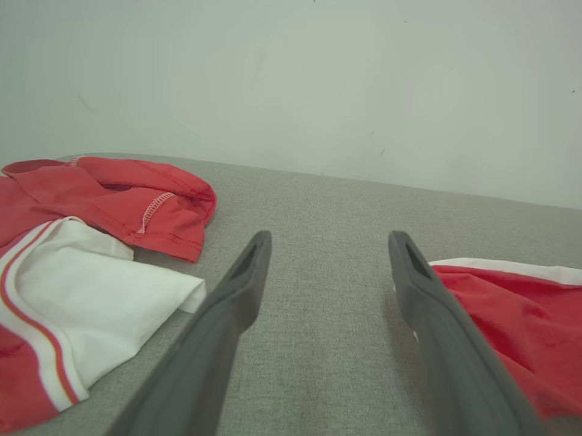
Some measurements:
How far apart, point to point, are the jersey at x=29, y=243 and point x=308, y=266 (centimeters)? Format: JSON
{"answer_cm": 18.9}
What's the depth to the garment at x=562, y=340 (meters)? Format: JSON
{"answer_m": 0.184}
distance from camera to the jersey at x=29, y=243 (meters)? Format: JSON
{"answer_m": 0.196}
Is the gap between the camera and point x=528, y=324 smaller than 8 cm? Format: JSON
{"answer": false}
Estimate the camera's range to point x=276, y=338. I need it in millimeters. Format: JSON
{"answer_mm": 204}
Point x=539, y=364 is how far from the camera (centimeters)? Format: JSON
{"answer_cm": 17.4}
